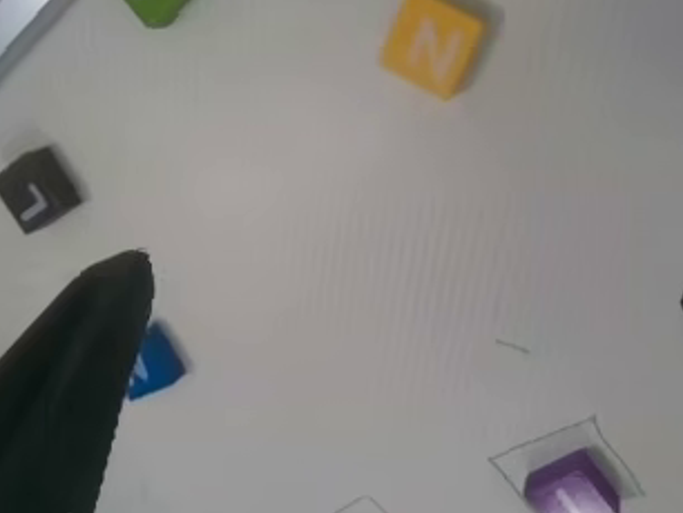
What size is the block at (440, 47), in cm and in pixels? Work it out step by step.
Physical size ≈ 3.0 cm
Edge pixels: (394, 24), (470, 62)
Size in pixels = √((470 − 394)² + (62 − 24)²) = 85 px
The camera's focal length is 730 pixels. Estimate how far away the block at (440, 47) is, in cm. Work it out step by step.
Distance from the camera = focal length × physical size / size in pixels = 730 × 3.0 / 85 = 25.8 cm
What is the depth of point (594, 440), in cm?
31.4
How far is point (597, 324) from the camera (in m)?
0.292
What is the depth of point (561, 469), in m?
0.314
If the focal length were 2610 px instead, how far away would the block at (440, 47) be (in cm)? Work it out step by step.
Distance from the camera = focal length × physical size / size in pixels = 2610 × 3.0 / 85 = 92.1 cm
